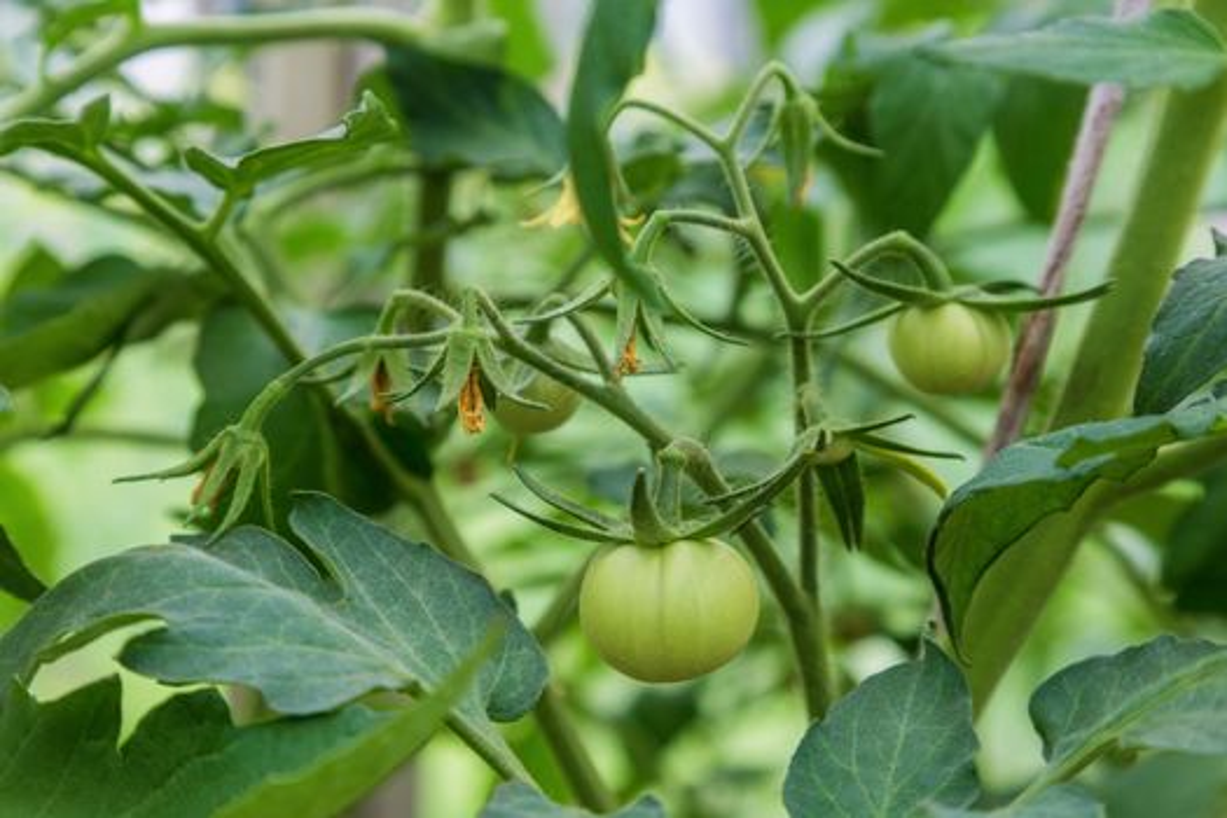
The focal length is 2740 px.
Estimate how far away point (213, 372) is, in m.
0.561
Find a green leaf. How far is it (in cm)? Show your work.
Location: (297, 414)
Endpoints: (202, 326), (393, 498)
Size in pixels = √((393 - 202)² + (498 - 326)²) = 257 px
Real size ≈ 5.2 cm
Distance from the camera = focal length · real size / size in pixels = 2740 · 5.2 / 257 = 55.4 cm
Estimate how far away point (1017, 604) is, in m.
0.501
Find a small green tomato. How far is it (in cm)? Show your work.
Location: (669, 608)
Endpoints: (580, 613), (756, 601)
Size in pixels = √((756 - 580)² + (613 - 601)²) = 176 px
Real size ≈ 2.8 cm
Distance from the camera = focal length · real size / size in pixels = 2740 · 2.8 / 176 = 43.6 cm
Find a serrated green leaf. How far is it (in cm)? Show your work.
Location: (297, 153)
Endpoints: (206, 178), (393, 122)
Size in pixels = √((393 - 206)² + (178 - 122)²) = 195 px
Real size ≈ 3.4 cm
Distance from the camera = focal length · real size / size in pixels = 2740 · 3.4 / 195 = 47.8 cm
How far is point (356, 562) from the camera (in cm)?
44.4
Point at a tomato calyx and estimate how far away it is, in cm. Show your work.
Location: (223, 475)
Endpoints: (118, 482), (267, 466)
Size in pixels = √((267 - 118)² + (482 - 466)²) = 150 px
Real size ≈ 2.5 cm
Distance from the camera = focal length · real size / size in pixels = 2740 · 2.5 / 150 = 45.7 cm
